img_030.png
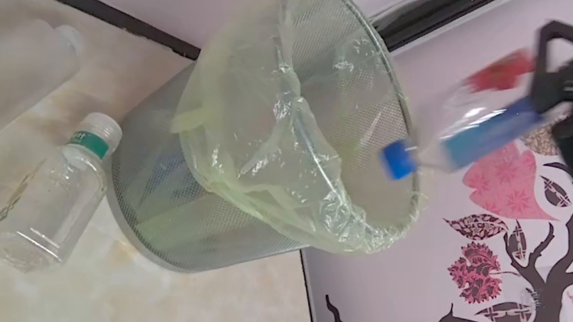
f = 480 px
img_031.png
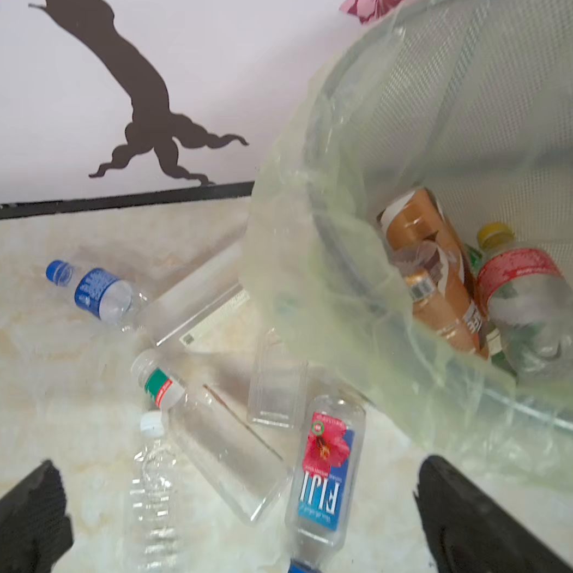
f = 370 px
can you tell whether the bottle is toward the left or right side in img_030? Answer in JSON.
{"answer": "left"}
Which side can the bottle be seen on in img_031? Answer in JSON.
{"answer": "right"}
